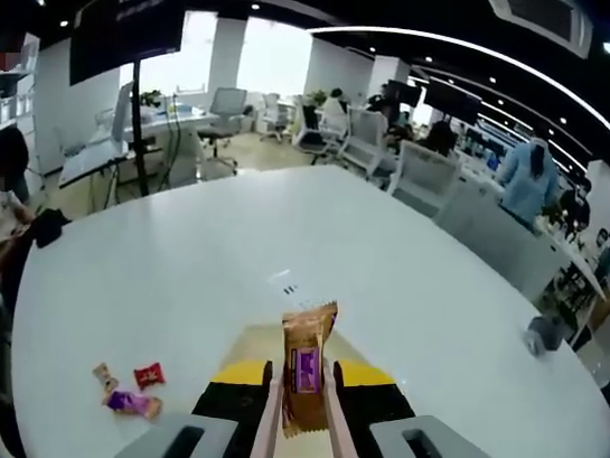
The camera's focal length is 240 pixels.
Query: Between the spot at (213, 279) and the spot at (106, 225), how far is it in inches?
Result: roughly 14.2 inches
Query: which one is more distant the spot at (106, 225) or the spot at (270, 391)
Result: The spot at (106, 225) is further away.
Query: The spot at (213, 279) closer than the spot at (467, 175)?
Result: yes
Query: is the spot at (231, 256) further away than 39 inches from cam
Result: no
